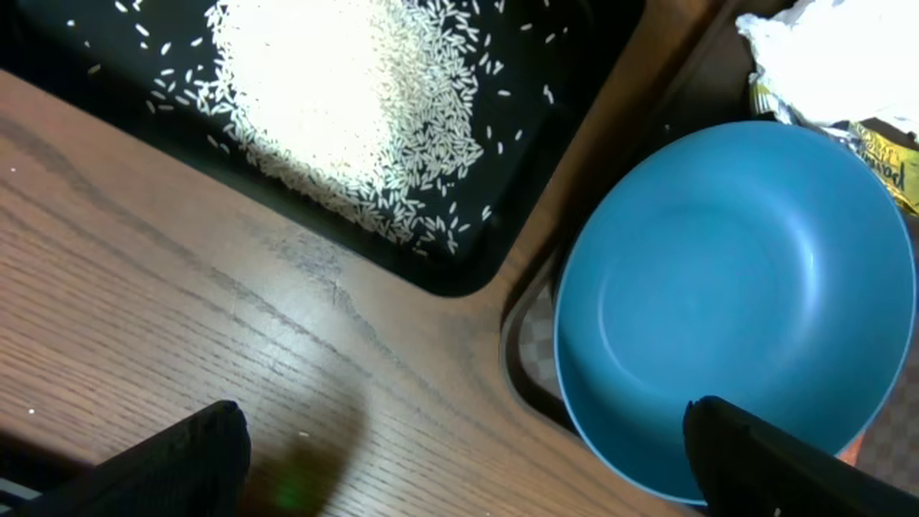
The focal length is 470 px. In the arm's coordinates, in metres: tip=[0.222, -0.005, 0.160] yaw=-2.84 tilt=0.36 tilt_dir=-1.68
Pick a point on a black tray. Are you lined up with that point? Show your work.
Black tray: pixel (46, 55)
Spot straight below the gripper: (420, 294)
Error right in the picture ≈ -0.175 m
Error up in the picture ≈ 0.112 m
Picture right, in the arm's axes = (cos(yaw), sin(yaw)) = (cos(-2.84), sin(-2.84)) = (-0.955, -0.297)
Picture up, in the arm's axes = (-sin(yaw), cos(yaw)) = (0.297, -0.955)
Move = error right × picture right + error up × picture up = -0.175 × (-0.955, -0.297) + 0.112 × (0.297, -0.955) = (0.200, -0.055) m
New position = tip + move = (0.222, -0.005) + (0.200, -0.055) = (0.422, -0.060) m
Length of the move = √(0.200² + (-0.055)²) = 0.207 m
Lined up (within 0.02 m)? 0.207 ≥ 0.02, so no
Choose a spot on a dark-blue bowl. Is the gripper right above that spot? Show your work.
Dark-blue bowl: pixel (738, 292)
Spot straight below the gripper: (420, 294)
Error right in the picture ≈ 0.196 m
Error up in the picture ≈ -0.009 m
Picture right, in the arm's axes = (cos(yaw), sin(yaw)) = (cos(-2.84), sin(-2.84)) = (-0.955, -0.297)
Picture up, in the arm's axes = (-sin(yaw), cos(yaw)) = (0.297, -0.955)
Move = error right × picture right + error up × picture up = 0.196 × (-0.955, -0.297) + (-0.009) × (0.297, -0.955) = (-0.190, -0.050) m
New position = tip + move = (0.222, -0.005) + (-0.190, -0.050) = (0.032, -0.055) m
Length of the move = √((-0.190)² + (-0.050)²) = 0.196 m
Lined up (within 0.02 m)? 0.196 ≥ 0.02, so no
